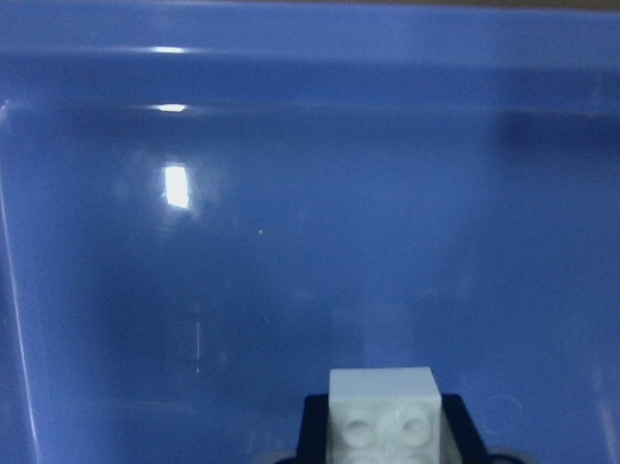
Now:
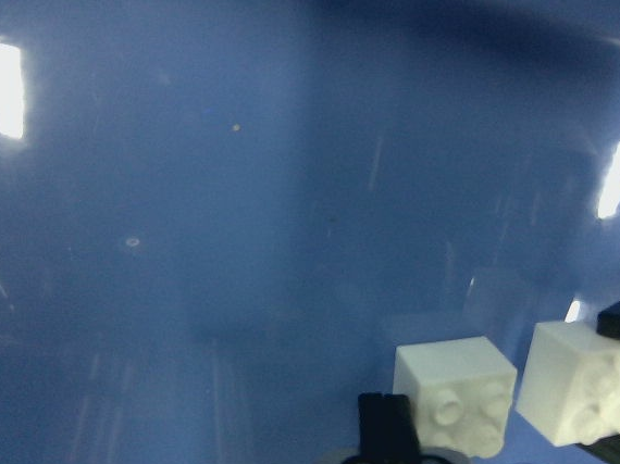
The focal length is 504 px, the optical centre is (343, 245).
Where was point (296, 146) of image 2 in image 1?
[302, 235]
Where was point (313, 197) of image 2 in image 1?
[322, 272]
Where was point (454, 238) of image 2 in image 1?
[452, 295]
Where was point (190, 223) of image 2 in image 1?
[233, 299]
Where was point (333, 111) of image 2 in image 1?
[326, 206]
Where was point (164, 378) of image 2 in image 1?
[229, 419]
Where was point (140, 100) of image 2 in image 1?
[190, 218]
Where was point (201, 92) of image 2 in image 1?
[229, 207]
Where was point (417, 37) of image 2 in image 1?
[383, 142]
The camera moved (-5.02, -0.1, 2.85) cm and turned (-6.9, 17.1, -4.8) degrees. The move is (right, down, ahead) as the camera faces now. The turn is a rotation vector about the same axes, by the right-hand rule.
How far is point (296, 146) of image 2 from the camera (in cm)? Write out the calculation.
Match in image 1: (302, 235)
Lens distortion: small
Corrected for the turn = (302, 235) rotated by (6.9, -17.1, 4.8) degrees = (144, 160)
Disparity in x = 144 − 296 = -152 px
Pixels from centre = 144 − 343 = -199 px
Depth = (focal length × move right − pixels from centre × move ahead) ÷ disparity = (504 × (-5.02) − (-199) × 2.85) ÷ (-152) = (-2530.08 − (-567.15)) ÷ (-152) = -1962.93 ÷ (-152) = 12.9 cm
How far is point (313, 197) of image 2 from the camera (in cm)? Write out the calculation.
Match in image 1: (322, 272)
Lens distortion: small
Corrected for the turn = (322, 272) rotated by (6.9, -17.1, 4.8) degrees = (165, 202)
Disparity in x = 165 − 313 = -148 px
Pixels from centre = 165 − 343 = -178 px
Depth = (focal length × move right − pixels from centre × move ahead) ÷ disparity = (504 × (-5.02) − (-178) × 2.85) ÷ (-148) = (-2530.08 − (-507.3)) ÷ (-148) = -2022.78 ÷ (-148) = 13.7 cm
